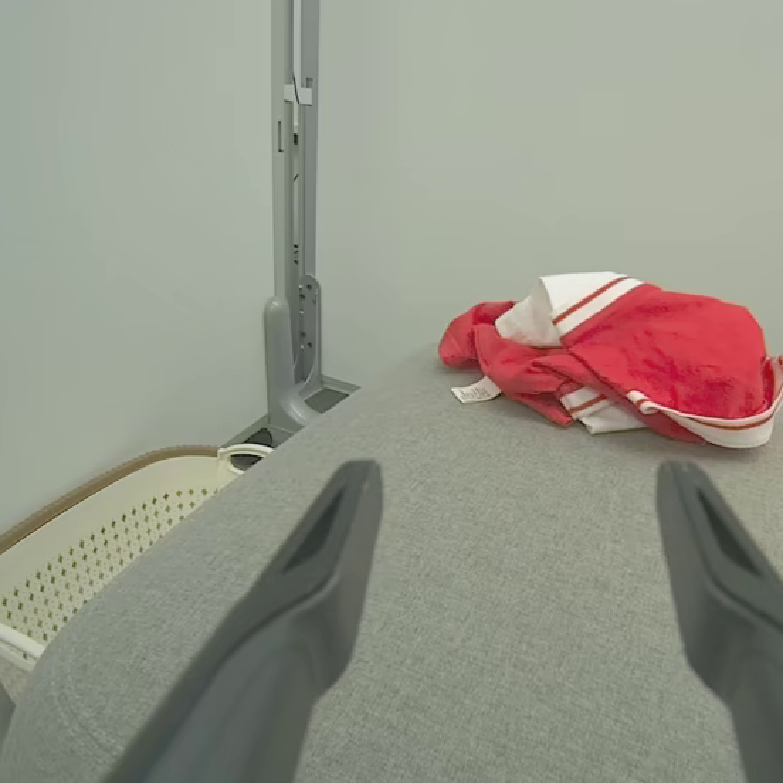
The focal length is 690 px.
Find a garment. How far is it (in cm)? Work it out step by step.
Location: (623, 355)
Edges: (598, 432), (637, 280)
Size in pixels = √((637 − 598)² + (432 − 280)²) = 157 px
True size ≈ 10.2 cm
Distance = focal length × true size ÷ size in pixels = 690 × 10.2 ÷ 157 = 44.8 cm
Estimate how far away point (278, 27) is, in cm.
76.3
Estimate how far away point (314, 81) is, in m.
0.872
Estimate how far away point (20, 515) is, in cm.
60.5
